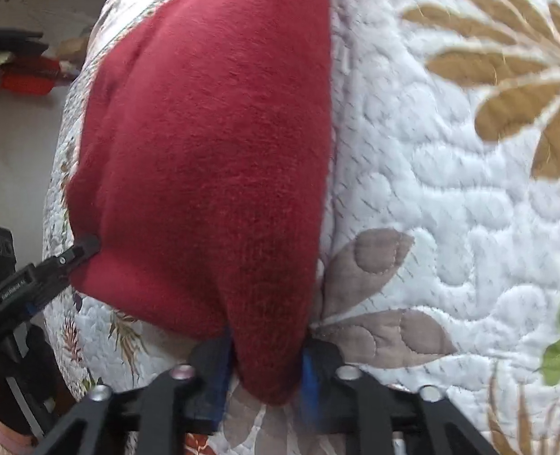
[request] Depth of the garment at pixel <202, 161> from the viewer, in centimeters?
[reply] 9.9 cm
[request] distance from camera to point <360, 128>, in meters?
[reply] 0.112 m
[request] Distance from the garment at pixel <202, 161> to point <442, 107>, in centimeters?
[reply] 9.8 cm
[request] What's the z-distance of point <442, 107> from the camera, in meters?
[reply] 0.091 m
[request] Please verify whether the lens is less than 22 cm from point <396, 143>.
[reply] yes
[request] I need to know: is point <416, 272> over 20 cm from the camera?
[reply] no
